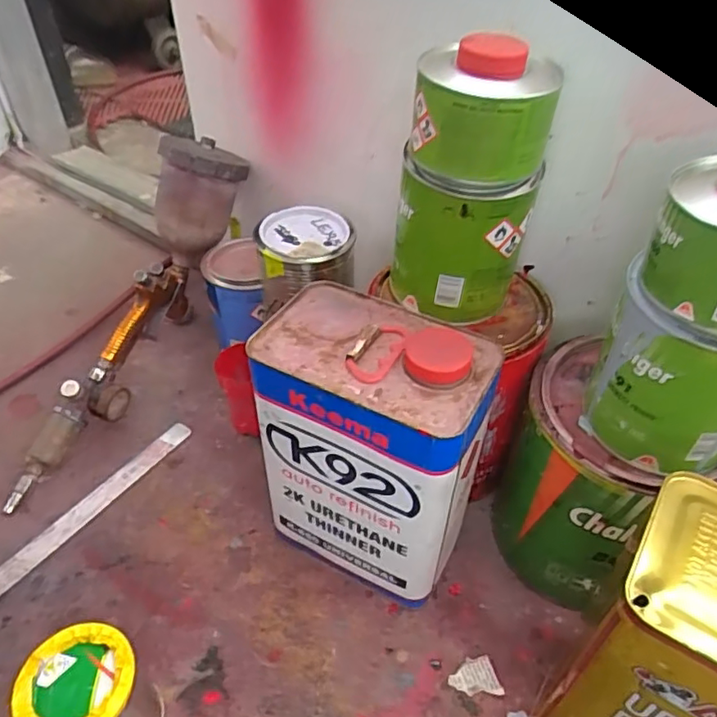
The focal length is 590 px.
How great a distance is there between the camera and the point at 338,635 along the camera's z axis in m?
0.514

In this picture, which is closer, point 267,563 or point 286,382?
point 286,382

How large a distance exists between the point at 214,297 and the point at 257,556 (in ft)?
0.982

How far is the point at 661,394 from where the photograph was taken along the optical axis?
0.380 meters

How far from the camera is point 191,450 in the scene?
664mm

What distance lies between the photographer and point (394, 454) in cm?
39.2

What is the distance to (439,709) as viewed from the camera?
1.563ft

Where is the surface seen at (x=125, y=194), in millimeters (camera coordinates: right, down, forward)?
(-414, -292, 1040)

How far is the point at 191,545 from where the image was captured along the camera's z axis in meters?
0.578

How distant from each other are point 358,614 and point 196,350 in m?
0.419

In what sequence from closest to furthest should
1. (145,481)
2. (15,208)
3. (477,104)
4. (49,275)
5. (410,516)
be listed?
(477,104) → (410,516) → (145,481) → (49,275) → (15,208)

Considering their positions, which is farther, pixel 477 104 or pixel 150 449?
pixel 150 449

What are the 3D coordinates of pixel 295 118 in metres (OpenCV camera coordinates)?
(-0.088, -0.339, 0.826)

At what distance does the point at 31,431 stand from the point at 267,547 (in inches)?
12.80

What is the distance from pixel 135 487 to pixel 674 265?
0.541 meters

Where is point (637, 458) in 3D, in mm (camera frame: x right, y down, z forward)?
(204, 73, 429)

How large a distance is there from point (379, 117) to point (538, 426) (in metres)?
0.322

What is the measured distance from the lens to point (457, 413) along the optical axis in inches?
14.93

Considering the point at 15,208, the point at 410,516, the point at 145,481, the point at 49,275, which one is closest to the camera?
the point at 410,516

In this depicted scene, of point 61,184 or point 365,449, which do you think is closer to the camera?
point 365,449

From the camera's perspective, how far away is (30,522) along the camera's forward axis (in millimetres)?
594

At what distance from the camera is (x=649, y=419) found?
40.0cm

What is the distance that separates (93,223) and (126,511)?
2.134ft
